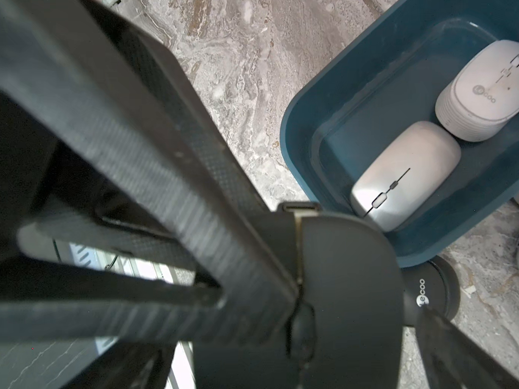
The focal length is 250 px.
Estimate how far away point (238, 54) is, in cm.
34.1
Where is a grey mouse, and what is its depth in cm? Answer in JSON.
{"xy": [407, 172], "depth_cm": 23.4}
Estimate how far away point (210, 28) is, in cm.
36.2
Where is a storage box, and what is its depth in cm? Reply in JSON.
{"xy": [345, 77], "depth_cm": 24.9}
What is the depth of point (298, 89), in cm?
30.6
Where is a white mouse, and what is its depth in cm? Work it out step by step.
Position in the image: (493, 89)
Endpoints: (465, 65), (515, 114)
Size in the image = sqrt((515 - 465)**2 + (114 - 65)**2) = 70 px
Physical size ~ 5.7 cm
Depth = focal length * physical size / size in the image = 250 * 5.7 / 70 = 20.4 cm
